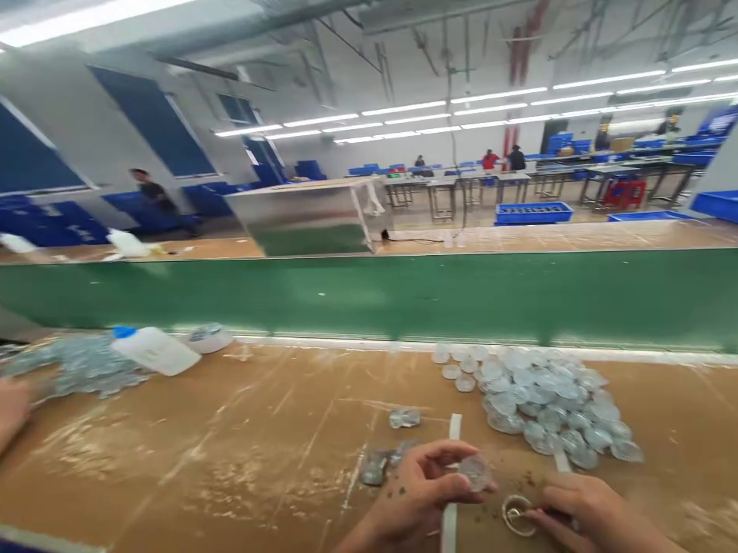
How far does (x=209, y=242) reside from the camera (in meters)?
1.927

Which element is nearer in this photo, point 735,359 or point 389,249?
point 735,359

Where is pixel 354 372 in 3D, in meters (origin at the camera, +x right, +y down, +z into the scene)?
(-0.023, 0.273, 0.537)

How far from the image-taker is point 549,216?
179.2 centimetres

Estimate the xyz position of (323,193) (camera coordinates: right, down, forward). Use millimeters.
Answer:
(-170, -460, 1086)

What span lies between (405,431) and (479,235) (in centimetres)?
101.3

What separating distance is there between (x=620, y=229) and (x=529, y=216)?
1.021m

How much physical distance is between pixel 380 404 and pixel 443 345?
193 millimetres

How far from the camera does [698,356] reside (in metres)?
0.332

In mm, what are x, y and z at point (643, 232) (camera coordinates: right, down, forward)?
(1230, -266, 822)

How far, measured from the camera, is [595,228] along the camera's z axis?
93.9cm

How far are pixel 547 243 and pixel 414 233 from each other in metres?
0.652

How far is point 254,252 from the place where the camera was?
1.680m

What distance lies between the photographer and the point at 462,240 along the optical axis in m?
1.032

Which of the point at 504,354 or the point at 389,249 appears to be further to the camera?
the point at 389,249

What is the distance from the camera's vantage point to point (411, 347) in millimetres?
554

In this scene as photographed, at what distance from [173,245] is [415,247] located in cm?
169.8

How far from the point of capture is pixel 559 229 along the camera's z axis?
1016mm

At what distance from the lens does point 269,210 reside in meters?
1.222

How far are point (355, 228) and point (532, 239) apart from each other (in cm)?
81.5

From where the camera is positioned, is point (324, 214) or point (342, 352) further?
point (324, 214)
